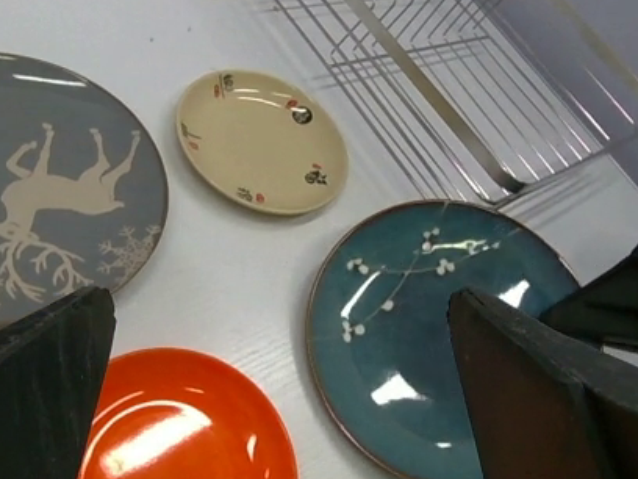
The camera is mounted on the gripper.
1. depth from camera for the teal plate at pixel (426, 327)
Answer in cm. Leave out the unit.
45.2
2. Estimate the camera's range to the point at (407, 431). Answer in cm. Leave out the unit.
41.0
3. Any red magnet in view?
no
